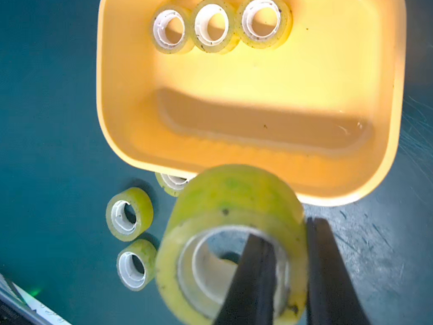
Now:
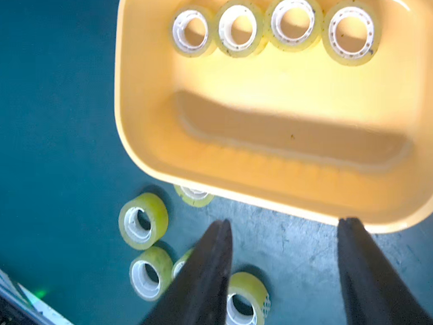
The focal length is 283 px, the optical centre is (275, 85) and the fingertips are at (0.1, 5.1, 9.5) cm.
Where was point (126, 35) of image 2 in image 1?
[107, 34]
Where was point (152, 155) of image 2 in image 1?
[134, 147]
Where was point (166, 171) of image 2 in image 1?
[147, 161]
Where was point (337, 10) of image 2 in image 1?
[302, 6]
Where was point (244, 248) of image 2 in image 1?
[224, 235]
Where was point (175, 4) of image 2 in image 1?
[155, 6]
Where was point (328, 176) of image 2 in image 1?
[296, 160]
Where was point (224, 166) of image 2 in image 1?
[202, 154]
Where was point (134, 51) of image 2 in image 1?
[114, 48]
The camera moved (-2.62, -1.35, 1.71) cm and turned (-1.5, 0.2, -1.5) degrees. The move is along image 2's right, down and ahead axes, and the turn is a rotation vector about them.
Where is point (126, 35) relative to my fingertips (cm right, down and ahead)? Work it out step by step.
Match in image 1: (107, 34)
Lens distortion: small
Corrected for the turn = (107, 34) rotated by (1.5, -0.2, 1.5) degrees = (106, 22)
Parallax in x = 106 - 126 = -20 px
Pixels from centre = 106 - 275 = -169 px
Depth = (focal length × move right - pixels from centre × move ahead) / parallax = (283 × (-2.62) - (-169) × 1.71) / (-20) = (-741.46 - (-288.99)) / (-20) = -452.47 / (-20) = 22.6 cm
Right of the camera ≈ -11.9 cm
Down from the camera ≈ -3.7 cm
From the fingertips = (right, down, depth) - fingertips = (-11.9, -3.7, 22.6) - (0.1, 5.1, 9.5) = (-12.0, -8.8, 13.1) cm
Between the fingers? no
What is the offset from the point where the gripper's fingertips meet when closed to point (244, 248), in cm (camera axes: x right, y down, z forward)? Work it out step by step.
Match in image 1: (224, 235)
Lens distortion: small
Corrected for the turn = (224, 235) rotated by (1.5, -0.2, 1.5) degrees = (220, 224)
Parallax in x = 220 - 244 = -24 px
Pixels from centre = 220 - 275 = -55 px
Depth = (focal length × move right - pixels from centre × move ahead) / parallax = (283 × (-2.62) - (-55) × 1.71) / (-24) = (-741.46 - (-94.05)) / (-24) = -647.41 / (-24) = 27.0 cm
Right of the camera ≈ -3.0 cm
Down from the camera ≈ 14.5 cm
From the fingertips = (right, down, depth) - fingertips = (-3.0, 14.5, 27.0) - (0.1, 5.1, 9.5) = (-3.1, 9.4, 17.5) cm
Between the fingers? no
